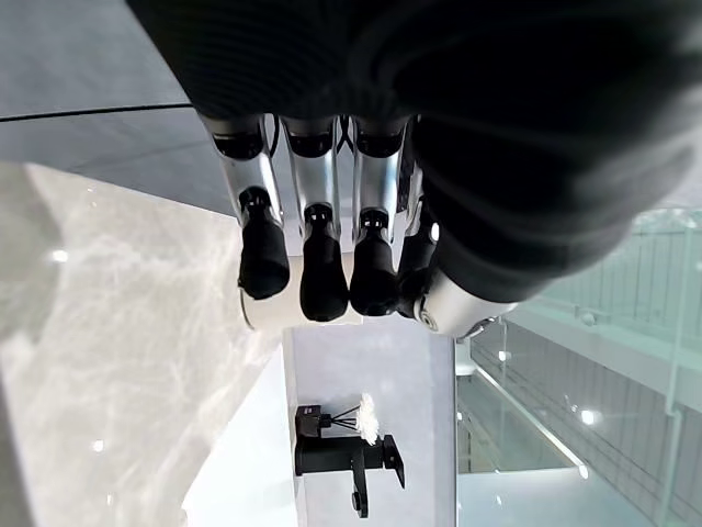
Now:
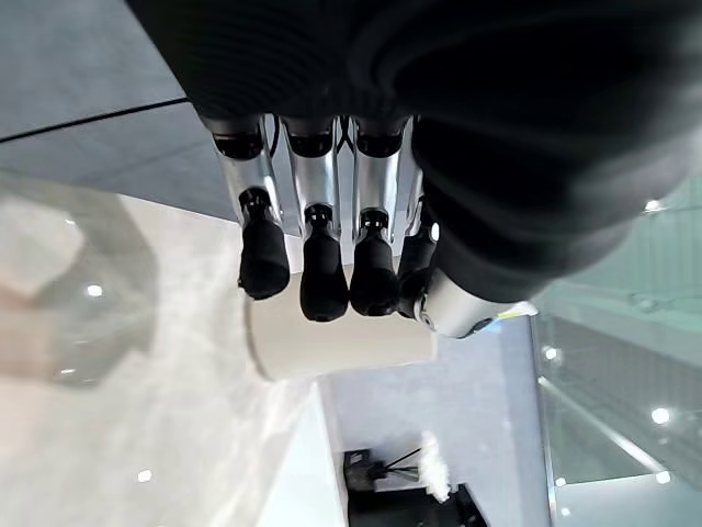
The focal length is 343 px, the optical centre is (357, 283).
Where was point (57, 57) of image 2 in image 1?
[83, 53]
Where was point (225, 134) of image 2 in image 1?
on the gripper
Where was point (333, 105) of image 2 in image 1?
on the gripper
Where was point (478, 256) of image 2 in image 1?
on the gripper
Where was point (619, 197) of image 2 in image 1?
on the gripper
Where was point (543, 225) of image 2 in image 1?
on the gripper
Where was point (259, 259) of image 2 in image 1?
on the gripper
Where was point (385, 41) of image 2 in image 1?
on the gripper
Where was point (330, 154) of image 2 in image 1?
on the gripper
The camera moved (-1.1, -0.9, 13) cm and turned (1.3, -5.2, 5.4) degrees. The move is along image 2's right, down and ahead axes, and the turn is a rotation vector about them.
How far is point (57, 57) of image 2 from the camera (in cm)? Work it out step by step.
In image 1: (83, 53)
Lens distortion: small
Without the rotation = (83, 53) rotated by (-1.3, 5.2, -5.4) degrees = (116, 102)
Parallax in x = 116 - 57 = 59 px
Pixels from centre = 116 - 357 = -241 px
Depth = (focal length * move right - pixels from centre * move ahead) / parallax = (343 * (-1.1) - (-241) * 13) / 59 = (-377.3 - (-3133)) / 59 = 2755.7 / 59 = 46.7 cm
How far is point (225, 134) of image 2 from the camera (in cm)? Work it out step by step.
In image 1: it moves with the camera, so can't triangulate
Depth by eye ~ 10.9 cm
